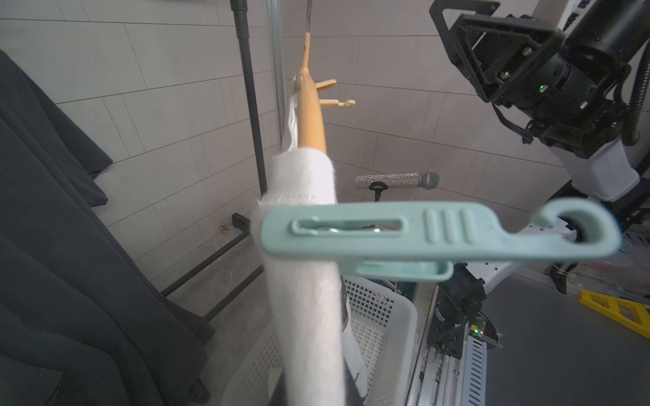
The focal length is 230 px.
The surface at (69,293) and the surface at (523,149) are 95.4 cm apart.
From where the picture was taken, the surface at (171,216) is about 69.0 cm away.
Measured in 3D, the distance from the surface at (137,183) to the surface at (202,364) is 44.8 cm.
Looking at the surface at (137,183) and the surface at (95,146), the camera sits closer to the surface at (95,146).
